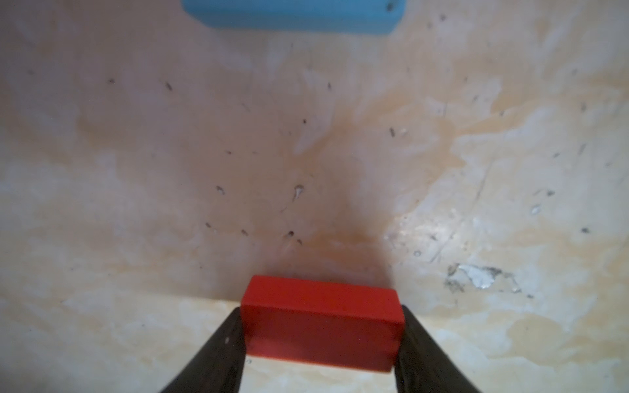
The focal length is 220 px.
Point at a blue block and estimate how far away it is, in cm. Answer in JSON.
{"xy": [228, 14], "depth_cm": 6.1}
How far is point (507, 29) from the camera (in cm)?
6.6
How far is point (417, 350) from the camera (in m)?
0.070
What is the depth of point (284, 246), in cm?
9.5
